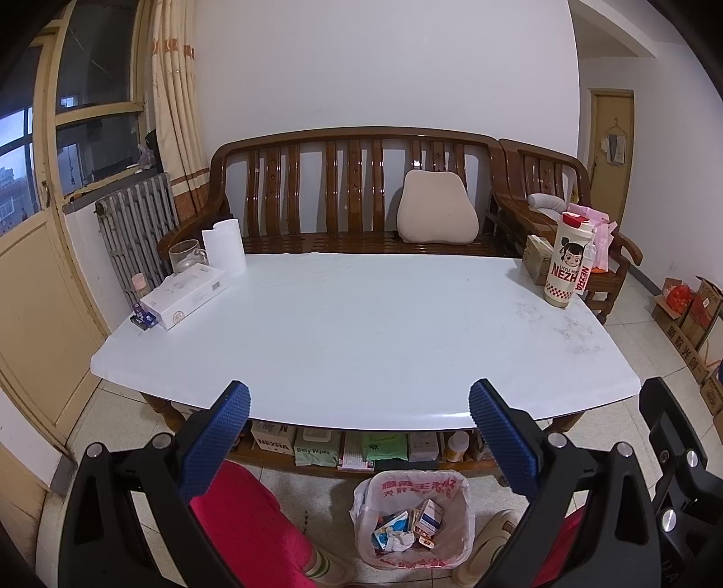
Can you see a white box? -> Yes.
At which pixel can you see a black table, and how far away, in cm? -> Can't see any black table.
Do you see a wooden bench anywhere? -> Yes.
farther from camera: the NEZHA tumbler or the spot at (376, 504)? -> spot at (376, 504)
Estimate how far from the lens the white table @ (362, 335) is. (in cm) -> 44.6
